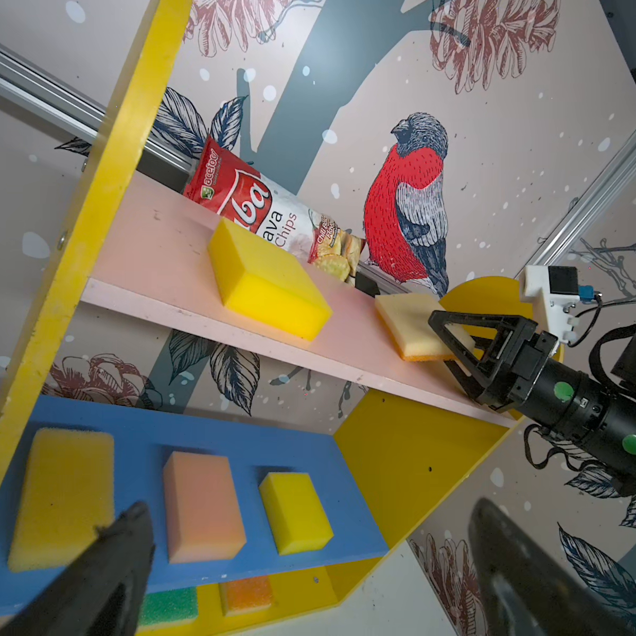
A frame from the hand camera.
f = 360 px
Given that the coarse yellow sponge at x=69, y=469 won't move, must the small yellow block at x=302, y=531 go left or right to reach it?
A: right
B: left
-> B
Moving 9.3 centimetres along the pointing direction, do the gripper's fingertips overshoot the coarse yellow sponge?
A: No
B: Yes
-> A
